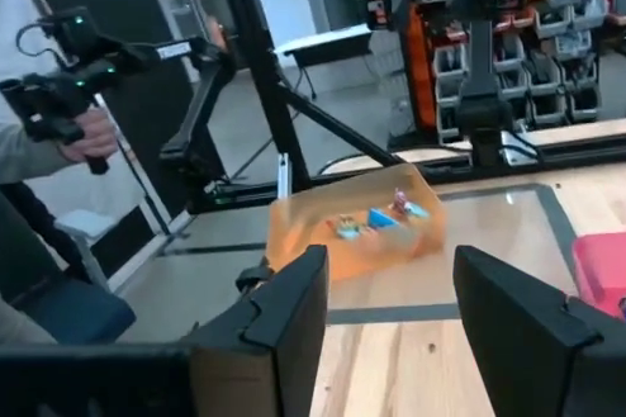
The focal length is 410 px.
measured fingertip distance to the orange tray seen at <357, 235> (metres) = 0.439
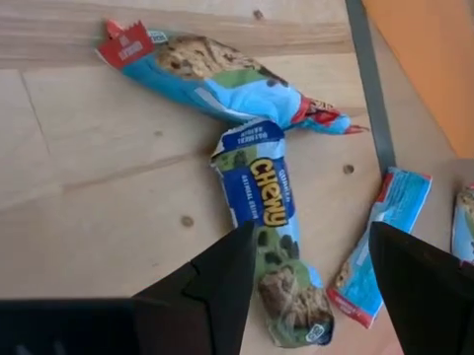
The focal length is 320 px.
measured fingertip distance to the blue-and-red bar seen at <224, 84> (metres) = 0.076
